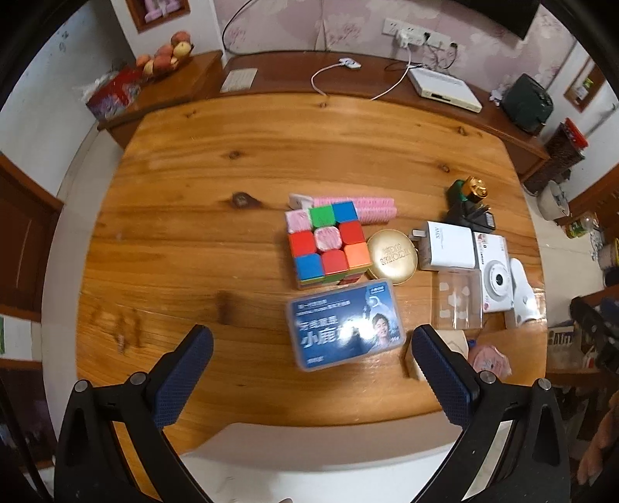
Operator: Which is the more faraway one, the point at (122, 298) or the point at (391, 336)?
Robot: Of the point at (122, 298) and the point at (391, 336), the more remote from the camera is the point at (122, 298).
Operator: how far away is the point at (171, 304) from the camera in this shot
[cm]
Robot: The photo places the point at (171, 304) at a depth of 20.4 cm.
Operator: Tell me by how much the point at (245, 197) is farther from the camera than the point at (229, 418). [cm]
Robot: The additional distance from the camera to the point at (245, 197), beyond the point at (229, 418), is 6.3 cm.
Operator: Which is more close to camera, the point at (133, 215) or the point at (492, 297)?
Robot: Weighing the point at (133, 215) against the point at (492, 297) for camera distance, the nearer is the point at (492, 297).
